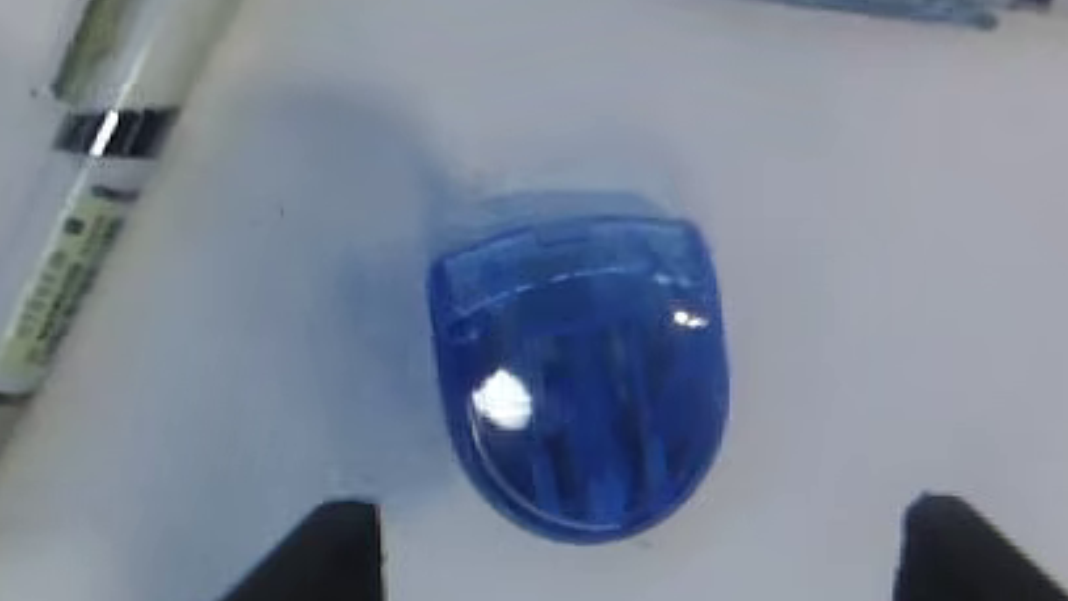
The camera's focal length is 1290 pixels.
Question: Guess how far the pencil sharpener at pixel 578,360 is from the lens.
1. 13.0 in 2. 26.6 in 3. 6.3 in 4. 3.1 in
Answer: 3.

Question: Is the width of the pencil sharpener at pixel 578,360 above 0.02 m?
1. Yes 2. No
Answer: 1.

